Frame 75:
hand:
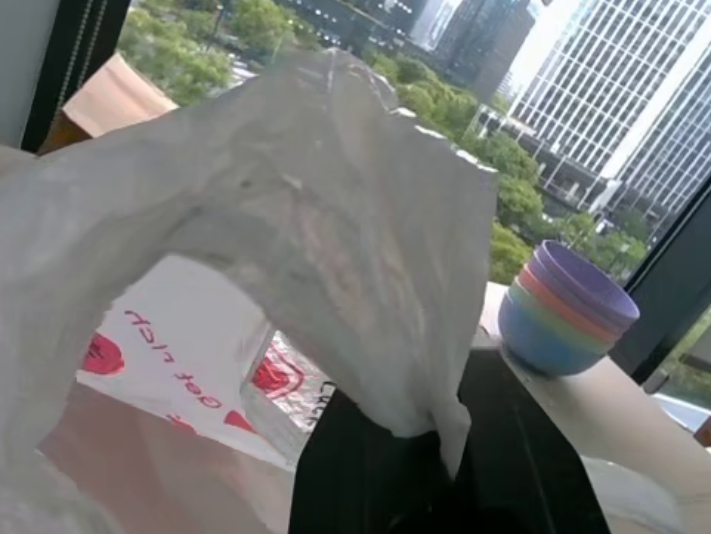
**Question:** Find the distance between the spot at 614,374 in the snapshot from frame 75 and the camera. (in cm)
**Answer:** 71.4

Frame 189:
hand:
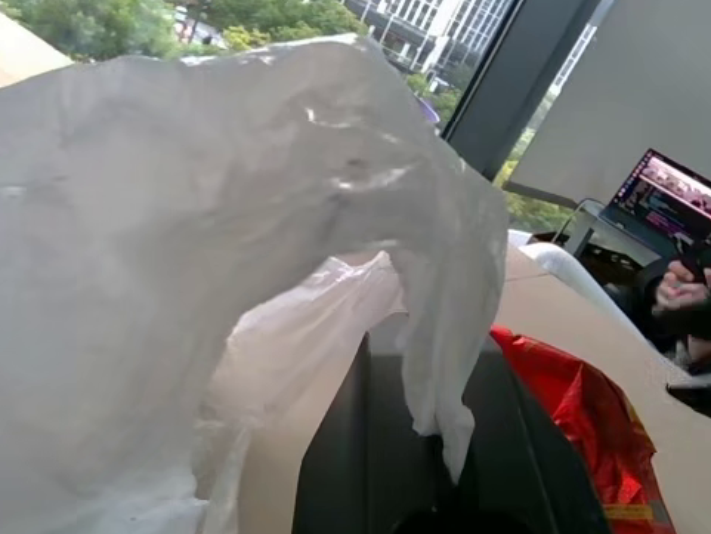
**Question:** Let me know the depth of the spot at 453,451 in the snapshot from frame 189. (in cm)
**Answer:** 6.3

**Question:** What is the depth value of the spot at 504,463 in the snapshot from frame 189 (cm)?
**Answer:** 6.0

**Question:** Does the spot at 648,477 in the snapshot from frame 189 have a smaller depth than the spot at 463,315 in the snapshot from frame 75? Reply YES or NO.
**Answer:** NO

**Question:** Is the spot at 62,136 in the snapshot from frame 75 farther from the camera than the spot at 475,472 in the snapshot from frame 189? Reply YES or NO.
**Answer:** YES

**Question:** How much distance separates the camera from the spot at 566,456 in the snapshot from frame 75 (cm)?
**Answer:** 6.2

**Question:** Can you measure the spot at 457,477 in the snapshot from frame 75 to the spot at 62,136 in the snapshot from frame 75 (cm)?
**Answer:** 33.9

